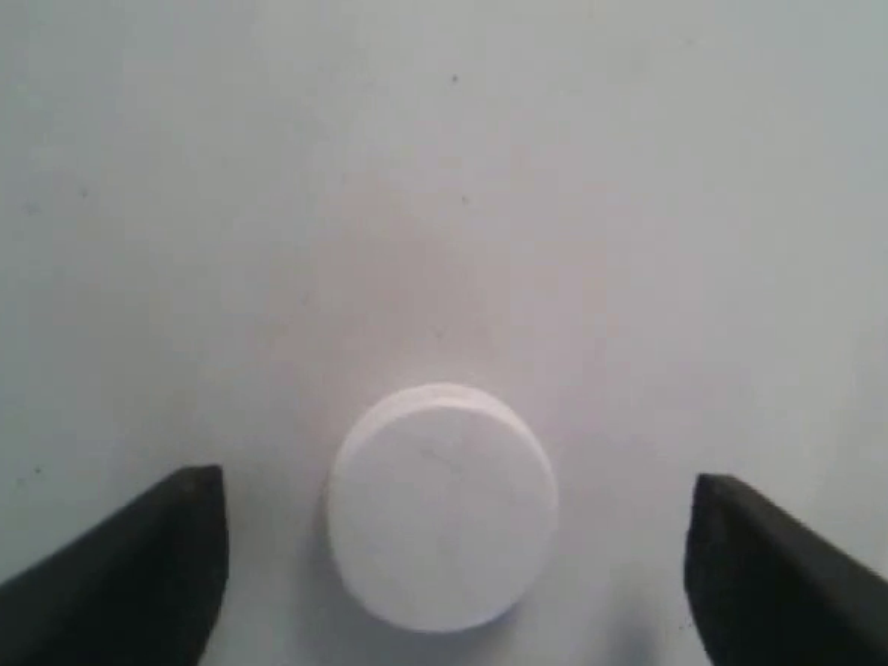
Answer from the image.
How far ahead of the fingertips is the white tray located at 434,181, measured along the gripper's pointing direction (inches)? Still 1.1 inches.
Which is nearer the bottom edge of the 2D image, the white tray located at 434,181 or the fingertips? The fingertips are closer to the bottom edge than the white tray located at 434,181.
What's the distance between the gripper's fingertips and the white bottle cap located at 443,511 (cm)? Around 0.6 centimeters to the white bottle cap located at 443,511.
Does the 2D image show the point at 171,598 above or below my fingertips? In the 2D image, the point at 171,598 is below the fingertips.
